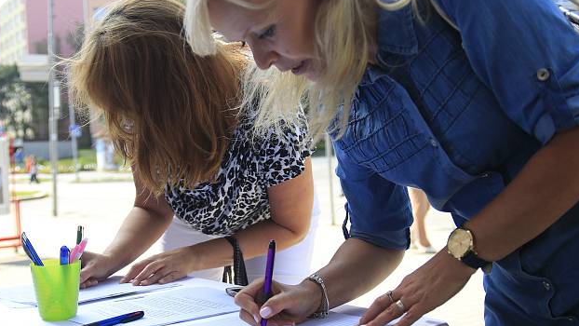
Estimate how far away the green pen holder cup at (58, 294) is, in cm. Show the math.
Opposite edges: (55, 258), (55, 322)
Real size parallel to the image plane ~ 12.3 cm
Apparent size = 322 - 258 = 64 px
Focal length ~ 700 px
Depth = focal length * real size / apparent size = 700 * 12.3 / 64 = 134.5 cm
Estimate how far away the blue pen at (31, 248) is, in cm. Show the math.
Opposite edges: (22, 232), (42, 266)
Real size parallel to the image plane ~ 7.7 cm
Apparent size = sqrt((42 - 22)**2 + (266 - 232)**2) = 39 px
Depth = focal length * real size / apparent size = 700 * 7.7 / 39 = 138.2 cm
